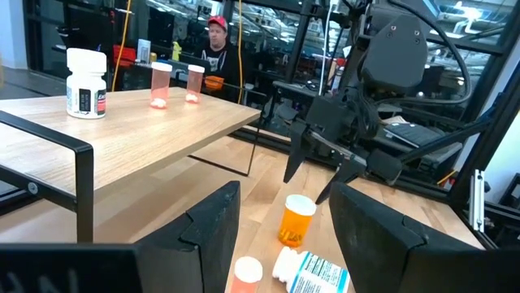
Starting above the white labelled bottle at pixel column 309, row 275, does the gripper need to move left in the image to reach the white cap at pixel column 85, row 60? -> Yes.
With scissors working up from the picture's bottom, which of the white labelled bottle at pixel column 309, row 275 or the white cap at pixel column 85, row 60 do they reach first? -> The white labelled bottle.
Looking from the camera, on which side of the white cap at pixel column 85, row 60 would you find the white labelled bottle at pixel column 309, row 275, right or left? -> Right.
